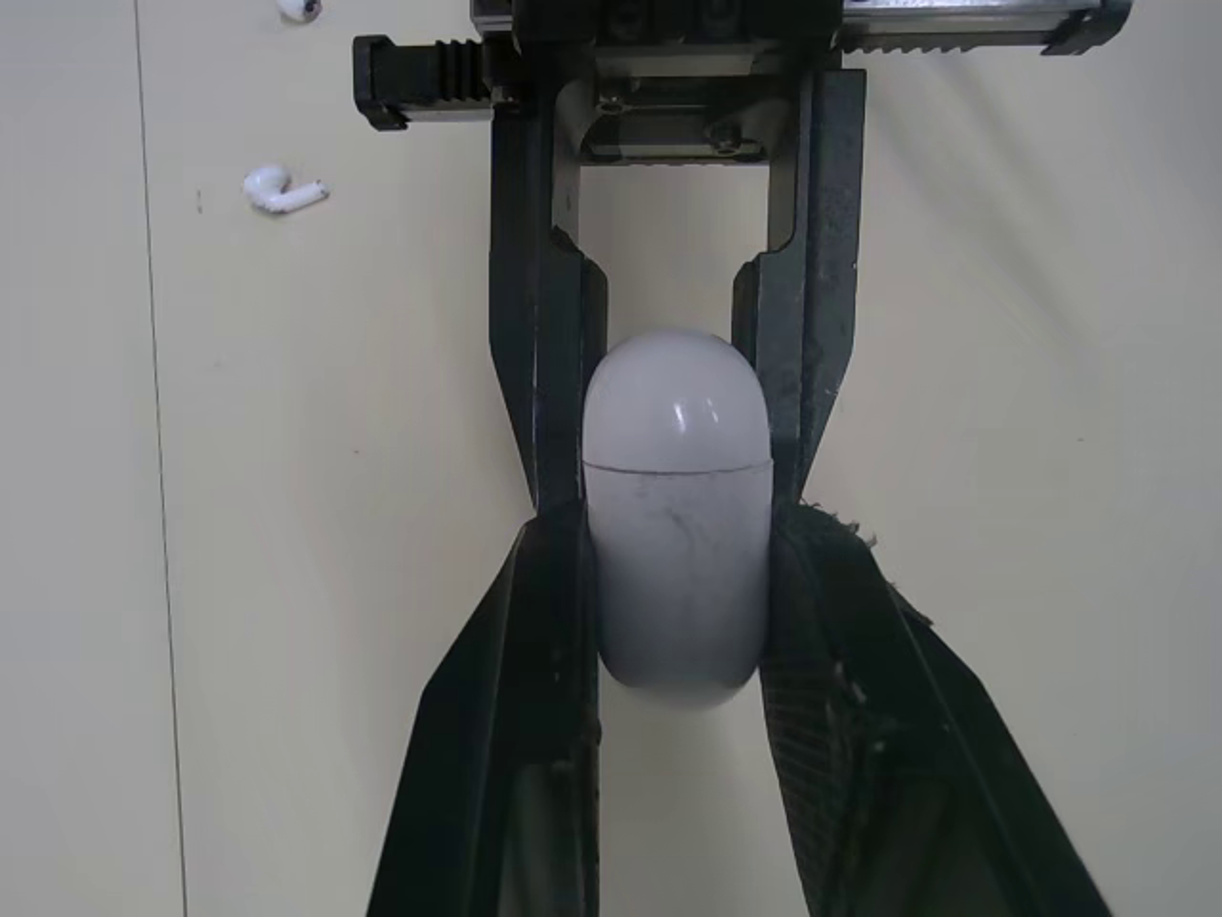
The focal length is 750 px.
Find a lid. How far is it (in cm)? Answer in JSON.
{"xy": [673, 390], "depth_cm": 7.9}
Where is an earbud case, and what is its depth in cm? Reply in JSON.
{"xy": [673, 553], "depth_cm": 7.8}
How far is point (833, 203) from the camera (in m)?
0.11
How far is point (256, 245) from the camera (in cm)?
28.1
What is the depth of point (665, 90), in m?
0.12
